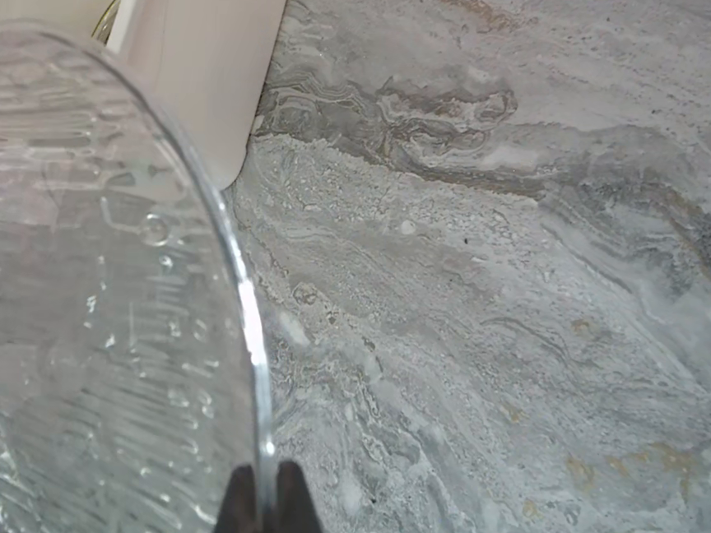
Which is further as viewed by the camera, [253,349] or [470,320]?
[470,320]

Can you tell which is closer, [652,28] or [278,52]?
[652,28]

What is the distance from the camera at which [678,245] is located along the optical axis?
13.69 inches

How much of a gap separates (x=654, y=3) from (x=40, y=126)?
15.15 inches

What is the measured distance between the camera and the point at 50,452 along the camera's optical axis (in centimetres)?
12.4

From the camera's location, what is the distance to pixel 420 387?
0.392m

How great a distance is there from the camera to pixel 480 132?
1.319ft

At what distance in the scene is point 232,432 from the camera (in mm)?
107

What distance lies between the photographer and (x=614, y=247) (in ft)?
1.181

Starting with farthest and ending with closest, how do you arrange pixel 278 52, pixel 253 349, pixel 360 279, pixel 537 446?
1. pixel 278 52
2. pixel 360 279
3. pixel 537 446
4. pixel 253 349

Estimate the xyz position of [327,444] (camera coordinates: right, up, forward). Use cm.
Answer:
(-2.4, -11.4, 41.3)

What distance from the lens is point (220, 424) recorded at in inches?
4.26

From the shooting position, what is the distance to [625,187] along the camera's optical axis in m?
0.362

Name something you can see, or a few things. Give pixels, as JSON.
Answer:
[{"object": "ribbed clear glass plate", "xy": [58, 363]}]

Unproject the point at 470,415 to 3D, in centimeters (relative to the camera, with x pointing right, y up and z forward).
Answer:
(6.6, -8.3, 37.8)

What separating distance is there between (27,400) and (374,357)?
11.72 inches

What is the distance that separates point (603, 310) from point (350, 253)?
164 millimetres

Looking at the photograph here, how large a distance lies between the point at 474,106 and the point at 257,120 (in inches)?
7.49
